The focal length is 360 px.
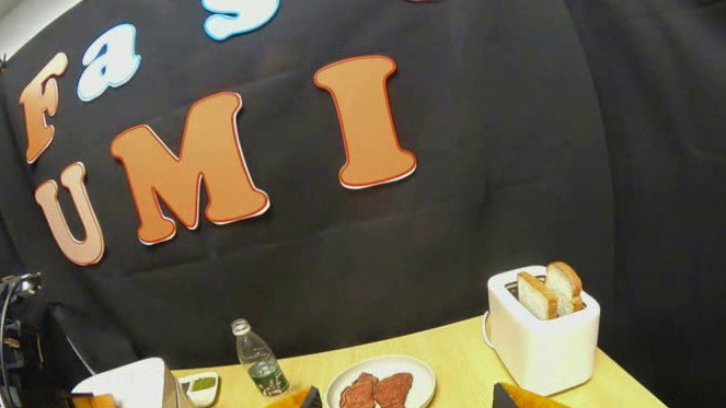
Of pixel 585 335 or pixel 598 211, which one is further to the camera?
pixel 598 211

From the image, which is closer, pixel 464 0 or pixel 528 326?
pixel 528 326

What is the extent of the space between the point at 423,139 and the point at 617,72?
1.662 ft

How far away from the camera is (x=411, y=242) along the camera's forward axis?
0.76 m

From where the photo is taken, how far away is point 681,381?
17.96 inches

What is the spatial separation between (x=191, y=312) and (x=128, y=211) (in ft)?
1.06

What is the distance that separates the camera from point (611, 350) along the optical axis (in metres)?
0.71

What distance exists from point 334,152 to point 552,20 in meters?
0.65

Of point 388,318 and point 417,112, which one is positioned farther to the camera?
point 388,318

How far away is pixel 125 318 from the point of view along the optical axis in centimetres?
78.6

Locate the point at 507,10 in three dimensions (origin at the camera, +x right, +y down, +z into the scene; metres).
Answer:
(0.319, -0.535, 0.660)

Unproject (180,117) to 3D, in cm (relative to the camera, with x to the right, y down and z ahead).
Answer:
(-40.7, -22.4, 68.1)

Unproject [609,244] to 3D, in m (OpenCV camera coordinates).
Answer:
(0.640, 0.106, 0.743)

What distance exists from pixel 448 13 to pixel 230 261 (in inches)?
31.60

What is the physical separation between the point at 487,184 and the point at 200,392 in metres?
0.85

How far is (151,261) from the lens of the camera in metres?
0.74

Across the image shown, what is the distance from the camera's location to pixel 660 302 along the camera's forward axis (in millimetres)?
560

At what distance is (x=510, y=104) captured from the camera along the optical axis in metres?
0.70

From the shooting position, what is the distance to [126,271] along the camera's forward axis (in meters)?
0.75

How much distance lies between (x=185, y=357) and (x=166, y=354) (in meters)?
0.07

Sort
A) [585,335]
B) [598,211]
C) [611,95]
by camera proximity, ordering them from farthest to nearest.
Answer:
[598,211]
[611,95]
[585,335]

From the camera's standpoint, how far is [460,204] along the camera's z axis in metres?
0.74

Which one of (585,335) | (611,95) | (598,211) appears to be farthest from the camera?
(598,211)
